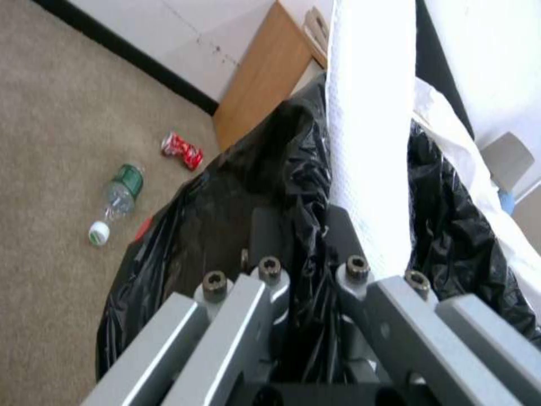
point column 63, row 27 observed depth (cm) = 73.0
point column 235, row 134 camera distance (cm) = 99.3
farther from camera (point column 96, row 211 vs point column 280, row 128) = point column 96, row 211
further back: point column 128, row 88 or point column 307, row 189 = point column 128, row 88
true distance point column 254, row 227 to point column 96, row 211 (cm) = 57.1
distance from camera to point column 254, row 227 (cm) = 10.8
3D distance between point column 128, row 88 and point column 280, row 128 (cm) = 81.3
